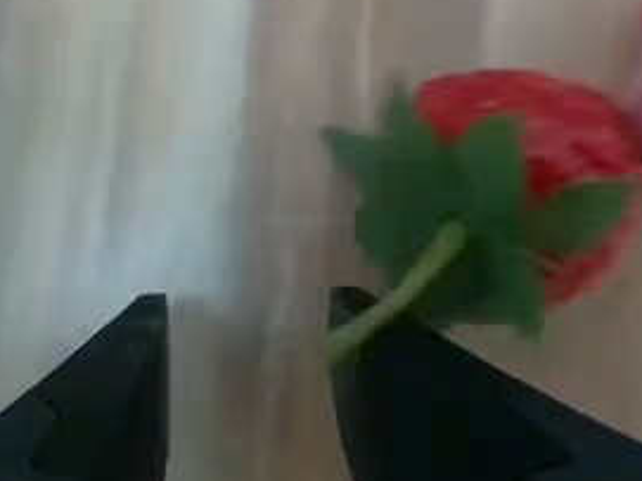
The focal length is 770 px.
- What is the distance between the camera and the surface at <636, 5>?
[1] 0.13 m [2] 0.22 m
- [1]
- In the actual world, the surface at <88, 441> is how far from the surface at <607, 197>?
[1] 0.04 m [2] 0.12 m [3] 0.07 m [4] 0.02 m
- [3]
- From where this photo was taken, how far away is the surface at <477, 164>?
[1] 0.10 m [2] 0.05 m
- [1]
- Camera-to-surface at <403, 316> range?
[1] 0.17 m [2] 0.10 m
- [2]
- Along the viewing direction, how far away is the surface at <88, 441>?
[1] 0.02 m [2] 0.03 m [3] 0.01 m [4] 0.06 m
- [4]
- Please give distance of the surface at <290, 335> from the surface at <636, 5>.
[1] 0.01 m [2] 0.02 m [3] 0.08 m [4] 0.04 m
- [3]
- Looking at this photo, what's the depth of the surface at <422, 460>?
[1] 0.04 m [2] 0.02 m [3] 0.08 m [4] 0.01 m
- [3]
- How far off is the surface at <607, 197> from whoever took this picture?
[1] 0.06 m [2] 0.02 m [3] 0.10 m [4] 0.03 m
- [3]
